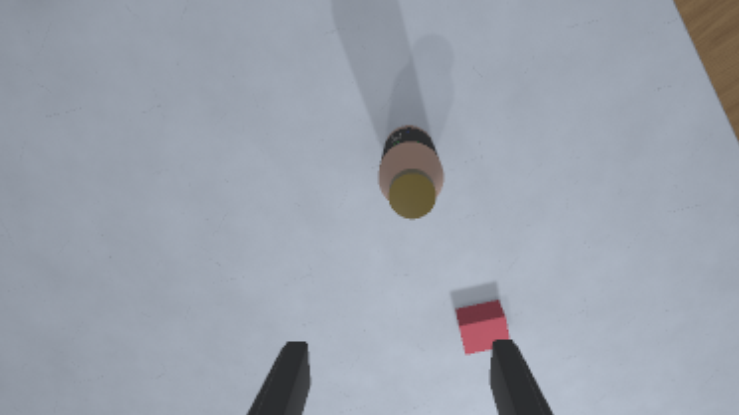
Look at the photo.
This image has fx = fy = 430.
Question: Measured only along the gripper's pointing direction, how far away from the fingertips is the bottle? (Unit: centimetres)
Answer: 15.5

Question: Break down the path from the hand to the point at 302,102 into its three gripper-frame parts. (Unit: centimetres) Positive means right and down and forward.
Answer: (-8.9, -5.0, +30.4)

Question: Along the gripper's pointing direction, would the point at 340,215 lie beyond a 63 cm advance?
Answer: No

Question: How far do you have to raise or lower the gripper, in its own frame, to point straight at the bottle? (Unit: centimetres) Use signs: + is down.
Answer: -1.1

